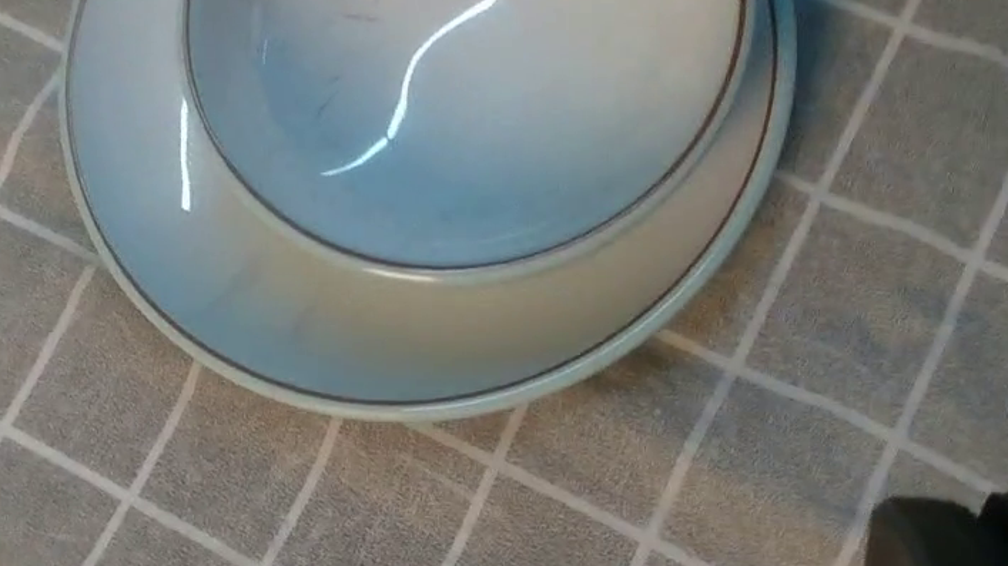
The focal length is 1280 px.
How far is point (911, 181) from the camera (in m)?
0.31
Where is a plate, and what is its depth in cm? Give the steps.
Position in the image: (369, 347)
Edge pixels: (66, 81), (792, 81)
Apparent span = 792 - 66 = 726 px
Physical span ≈ 18.0 cm
Distance = focal length · physical span / apparent span = 1280 · 18.0 / 726 = 31.7 cm
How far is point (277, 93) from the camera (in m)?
0.31
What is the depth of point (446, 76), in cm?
32.6
